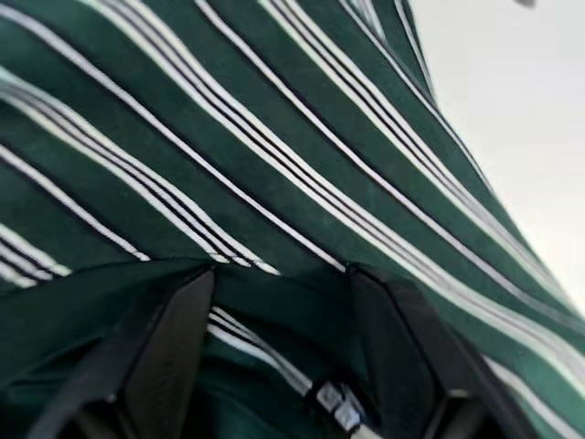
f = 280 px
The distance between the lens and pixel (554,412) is 0.114 metres.
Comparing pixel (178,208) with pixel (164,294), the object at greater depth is pixel (178,208).
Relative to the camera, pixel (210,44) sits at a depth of 0.101 metres.
